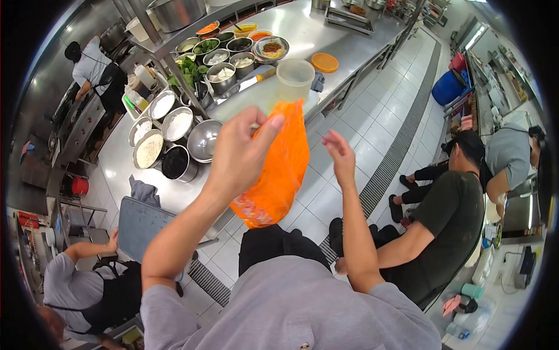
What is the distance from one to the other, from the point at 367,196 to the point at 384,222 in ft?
1.005

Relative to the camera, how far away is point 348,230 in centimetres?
42.6

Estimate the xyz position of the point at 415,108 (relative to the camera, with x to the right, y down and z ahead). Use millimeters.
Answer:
(1856, -1008, 1750)

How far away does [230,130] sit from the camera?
0.638ft

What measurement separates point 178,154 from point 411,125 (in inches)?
94.30

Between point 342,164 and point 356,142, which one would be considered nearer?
point 342,164

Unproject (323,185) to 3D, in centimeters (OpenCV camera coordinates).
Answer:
(39.6, 2.4, 155.8)

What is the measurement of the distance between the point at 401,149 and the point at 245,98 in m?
1.770

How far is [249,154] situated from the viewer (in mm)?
196

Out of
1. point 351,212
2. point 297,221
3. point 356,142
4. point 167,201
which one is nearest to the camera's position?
point 351,212

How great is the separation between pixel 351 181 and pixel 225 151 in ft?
1.144

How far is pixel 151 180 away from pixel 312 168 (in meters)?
1.181

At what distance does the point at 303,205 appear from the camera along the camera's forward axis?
58.96 inches

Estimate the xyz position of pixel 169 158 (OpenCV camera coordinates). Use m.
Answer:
(-0.388, -0.088, 0.548)

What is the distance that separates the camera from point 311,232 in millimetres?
1476

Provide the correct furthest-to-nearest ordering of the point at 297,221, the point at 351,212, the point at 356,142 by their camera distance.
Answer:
the point at 356,142
the point at 297,221
the point at 351,212

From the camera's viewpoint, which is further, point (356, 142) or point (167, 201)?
point (356, 142)

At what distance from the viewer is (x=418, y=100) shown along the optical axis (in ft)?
5.771

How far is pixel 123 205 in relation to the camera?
0.522 m

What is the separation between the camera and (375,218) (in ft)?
4.766

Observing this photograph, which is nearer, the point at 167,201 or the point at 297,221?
the point at 167,201

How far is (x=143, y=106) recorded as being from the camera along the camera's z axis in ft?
2.114

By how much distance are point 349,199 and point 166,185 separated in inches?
28.97
